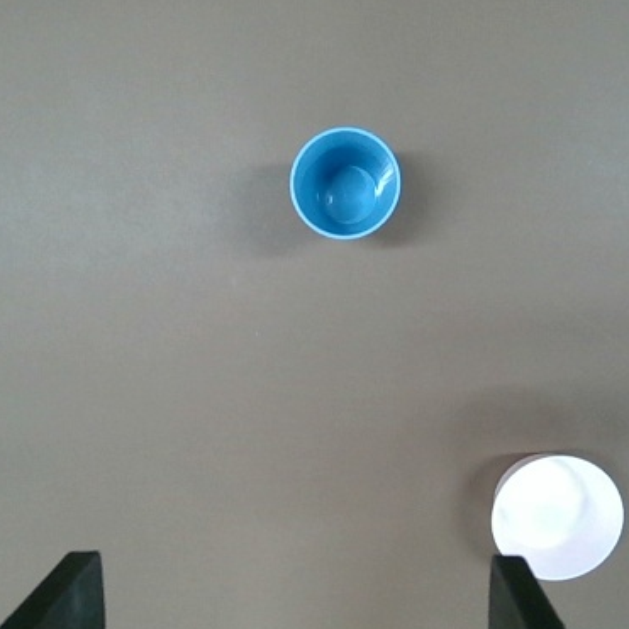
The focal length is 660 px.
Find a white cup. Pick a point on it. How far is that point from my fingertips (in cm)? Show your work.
Where the fingertips would meet: at (296, 594), depth ≈ 16.4 cm
White cup: at (556, 519), depth ≈ 63.2 cm
Forward = object depth - fingertip depth = 63.2 - 16.4 = 46.8 cm
Right of the fingertips ≈ 22.2 cm
Down from the fingertips ≈ 10.5 cm
Total distance = √(forward² + right² + down²) = √(46.8² + 22.2² + 10.5²) = 52.9 cm
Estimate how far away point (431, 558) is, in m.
0.65
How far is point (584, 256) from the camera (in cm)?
59.9
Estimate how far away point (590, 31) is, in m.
0.57
